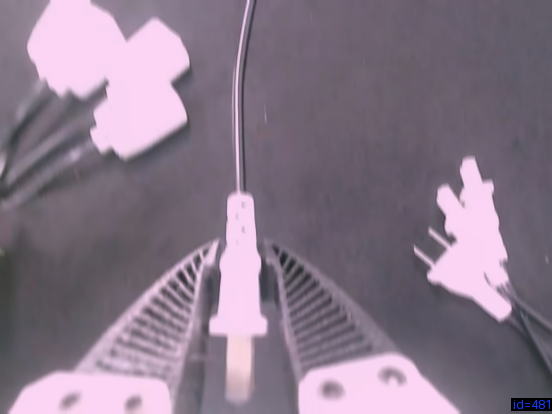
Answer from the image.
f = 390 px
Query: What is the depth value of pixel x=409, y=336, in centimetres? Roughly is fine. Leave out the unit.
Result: 20
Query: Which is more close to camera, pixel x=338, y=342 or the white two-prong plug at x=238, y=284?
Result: pixel x=338, y=342
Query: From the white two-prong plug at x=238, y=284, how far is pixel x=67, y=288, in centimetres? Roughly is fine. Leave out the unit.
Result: 16
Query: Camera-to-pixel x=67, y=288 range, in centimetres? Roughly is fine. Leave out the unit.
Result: 22
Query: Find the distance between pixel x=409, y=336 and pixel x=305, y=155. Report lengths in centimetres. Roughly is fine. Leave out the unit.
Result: 11
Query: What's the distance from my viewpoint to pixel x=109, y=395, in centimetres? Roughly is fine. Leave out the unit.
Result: 7
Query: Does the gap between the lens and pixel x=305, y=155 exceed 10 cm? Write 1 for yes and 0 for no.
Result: 1
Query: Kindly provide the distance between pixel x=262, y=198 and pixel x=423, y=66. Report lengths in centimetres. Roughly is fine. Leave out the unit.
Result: 13
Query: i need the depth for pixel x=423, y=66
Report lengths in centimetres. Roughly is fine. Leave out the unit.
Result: 25
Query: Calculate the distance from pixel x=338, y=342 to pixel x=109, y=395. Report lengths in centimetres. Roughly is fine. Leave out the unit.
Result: 5
